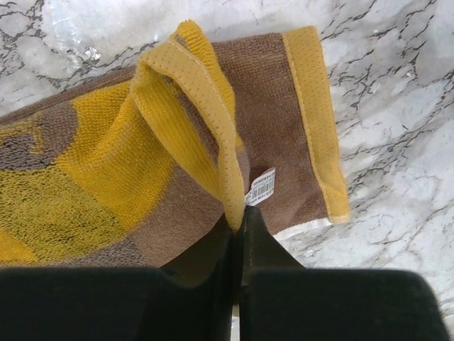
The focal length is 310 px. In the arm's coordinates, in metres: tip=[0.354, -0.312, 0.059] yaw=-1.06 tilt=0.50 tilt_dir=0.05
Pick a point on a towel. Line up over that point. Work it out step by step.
Towel: pixel (99, 177)
Going straight down, the gripper lands at: (227, 176)
Gap right in the image ≈ -0.062 m
Gap up in the image ≈ 0.019 m
Image right, in the arm's axes = (cos(yaw), sin(yaw)) = (cos(-1.06), sin(-1.06)) = (0.489, -0.872)
Image up, in the arm's axes = (-sin(yaw), cos(yaw)) = (0.872, 0.489)
Move = gap right · image right + gap up · image up = -0.062 · (0.489, -0.872) + 0.019 · (0.872, 0.489) = (-0.014, 0.063) m
New position = tip + move = (0.354, -0.312) + (-0.014, 0.063) = (0.340, -0.249) m
Length of the move = √((-0.014)² + 0.063²) = 0.065 m
Already lined up (within 0.02 m)? 0.065 ≥ 0.02, so no
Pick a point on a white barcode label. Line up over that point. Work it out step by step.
White barcode label: pixel (262, 185)
Going straight down, the gripper lands at: (227, 176)
Gap right in the image ≈ 0.017 m
Gap up in the image ≈ 0.002 m
Image right, in the arm's axes = (cos(yaw), sin(yaw)) = (cos(-1.06), sin(-1.06)) = (0.489, -0.872)
Image up, in the arm's axes = (-sin(yaw), cos(yaw)) = (0.872, 0.489)
Move = gap right · image right + gap up · image up = 0.017 · (0.489, -0.872) + 0.002 · (0.872, 0.489) = (0.010, -0.014) m
New position = tip + move = (0.354, -0.312) + (0.010, -0.014) = (0.364, -0.326) m
Length of the move = √(0.010² + (-0.014)²) = 0.017 m
Already lined up (within 0.02 m)? 0.017 < 0.02, so yes
